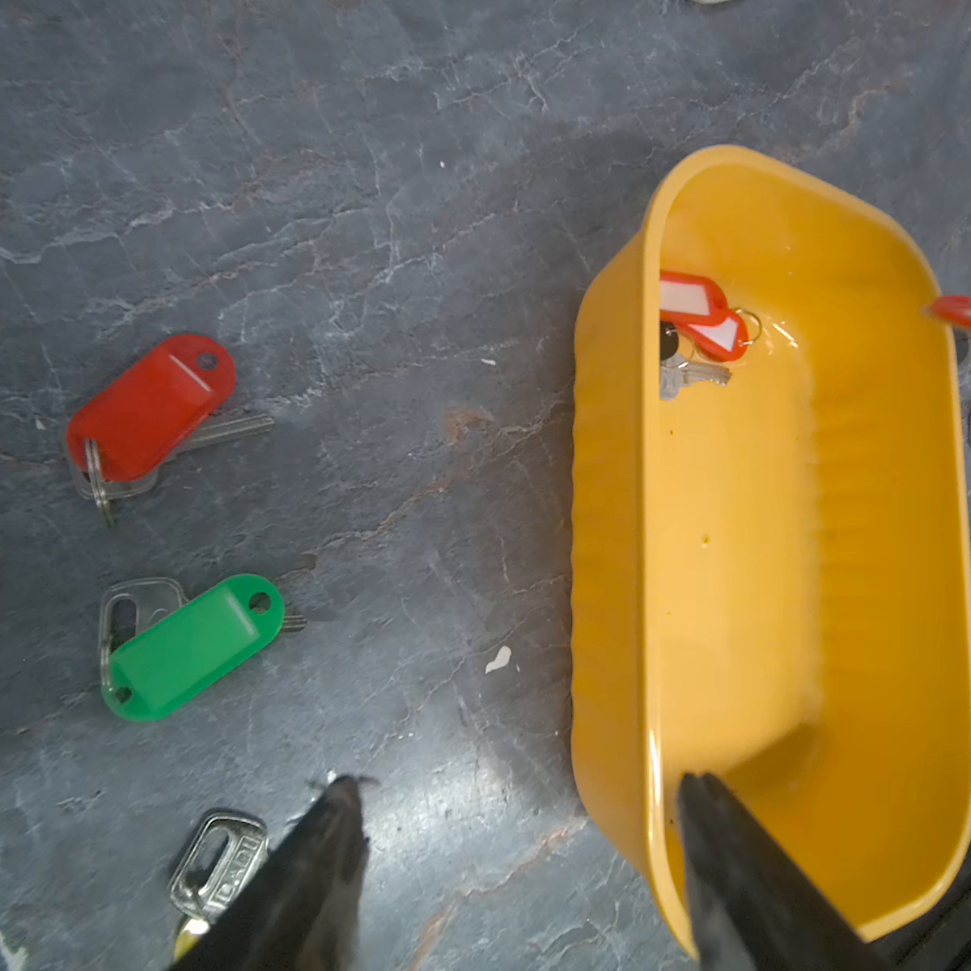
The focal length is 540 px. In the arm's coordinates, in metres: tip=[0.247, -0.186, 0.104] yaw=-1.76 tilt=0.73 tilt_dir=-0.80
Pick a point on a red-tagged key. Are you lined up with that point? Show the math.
Red-tagged key: pixel (158, 402)
Spot straight below the gripper: (388, 681)
Offset right in the picture ≈ -0.070 m
Offset up in the picture ≈ 0.081 m
Picture right, in the arm's axes = (cos(yaw), sin(yaw)) = (cos(-1.76), sin(-1.76)) = (-0.188, -0.982)
Picture up, in the arm's axes = (-sin(yaw), cos(yaw)) = (0.982, -0.188)
Move = offset right × picture right + offset up × picture up = -0.070 × (-0.188, -0.982) + 0.081 × (0.982, -0.188) = (0.093, 0.054) m
Goal = tip + move = (0.247, -0.186) + (0.093, 0.054) = (0.340, -0.132) m
Length of the move = √(0.093² + 0.054²) = 0.108 m
Lined up (within 0.02 m)? 0.108 ≥ 0.02, so no
